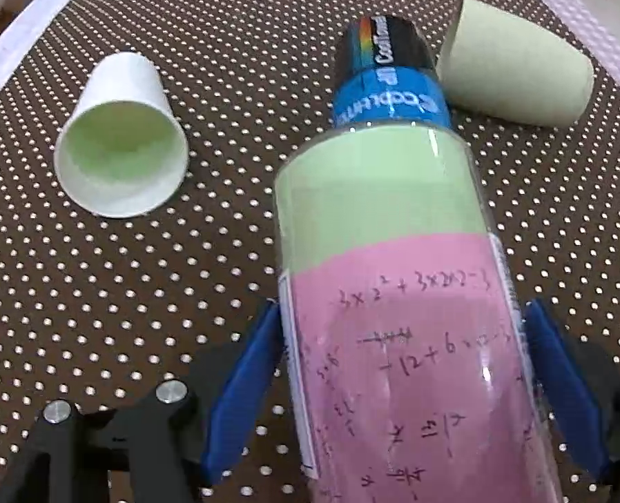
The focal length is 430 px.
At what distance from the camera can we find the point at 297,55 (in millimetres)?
309

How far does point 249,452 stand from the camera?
0.16 metres

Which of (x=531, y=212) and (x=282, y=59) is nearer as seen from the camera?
(x=531, y=212)

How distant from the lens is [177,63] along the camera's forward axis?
30.5 cm

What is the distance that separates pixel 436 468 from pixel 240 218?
0.559 feet

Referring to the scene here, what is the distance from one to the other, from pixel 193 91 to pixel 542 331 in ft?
0.90

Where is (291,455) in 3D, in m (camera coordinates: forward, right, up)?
(0.161, -0.011, -0.083)

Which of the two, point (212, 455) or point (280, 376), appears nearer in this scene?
point (212, 455)

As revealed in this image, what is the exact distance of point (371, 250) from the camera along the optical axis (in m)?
0.10

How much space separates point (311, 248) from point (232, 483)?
111 mm

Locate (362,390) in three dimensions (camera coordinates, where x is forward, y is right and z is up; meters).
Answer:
(0.089, 0.010, -0.031)

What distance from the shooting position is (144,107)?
0.621 ft

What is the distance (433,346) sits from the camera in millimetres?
87

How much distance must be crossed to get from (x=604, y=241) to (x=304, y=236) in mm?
208

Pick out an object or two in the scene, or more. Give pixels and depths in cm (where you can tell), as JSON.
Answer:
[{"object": "white paper cup", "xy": [123, 142], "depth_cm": 21.4}, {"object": "glass cup", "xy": [400, 336]}, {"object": "pale green cup", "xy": [514, 66], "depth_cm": 22.4}, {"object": "dotted tablecloth", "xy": [20, 288]}]

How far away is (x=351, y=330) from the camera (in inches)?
3.69

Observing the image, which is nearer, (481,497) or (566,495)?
(481,497)

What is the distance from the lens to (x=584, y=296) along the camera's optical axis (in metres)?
0.20
